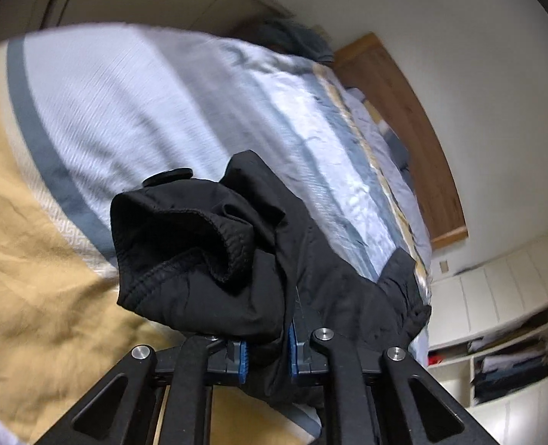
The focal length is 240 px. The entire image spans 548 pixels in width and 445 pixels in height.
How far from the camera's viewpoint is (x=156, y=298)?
0.269ft

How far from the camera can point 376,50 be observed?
119.4 centimetres

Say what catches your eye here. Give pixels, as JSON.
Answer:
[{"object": "ribbed cuff", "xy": [187, 236]}, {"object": "cover", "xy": [15, 274]}]

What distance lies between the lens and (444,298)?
1.809 m

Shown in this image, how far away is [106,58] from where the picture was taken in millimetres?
169

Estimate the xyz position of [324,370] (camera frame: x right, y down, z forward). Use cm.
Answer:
(1.6, 4.7, 6.3)

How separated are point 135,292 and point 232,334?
4.4 centimetres

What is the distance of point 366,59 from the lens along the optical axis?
125.3 centimetres

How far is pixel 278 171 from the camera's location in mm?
358

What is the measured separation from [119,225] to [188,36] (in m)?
0.401

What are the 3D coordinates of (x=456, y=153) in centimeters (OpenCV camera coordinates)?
(140.8, -53.8, 136.2)

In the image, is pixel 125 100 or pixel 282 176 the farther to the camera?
pixel 282 176

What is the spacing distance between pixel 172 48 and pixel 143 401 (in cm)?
40.2

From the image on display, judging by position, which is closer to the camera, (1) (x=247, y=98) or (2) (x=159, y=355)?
(2) (x=159, y=355)

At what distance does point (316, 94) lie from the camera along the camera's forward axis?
79.3 centimetres

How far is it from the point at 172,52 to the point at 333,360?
0.393 meters

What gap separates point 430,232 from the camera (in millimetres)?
1728

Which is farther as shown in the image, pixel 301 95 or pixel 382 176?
pixel 382 176
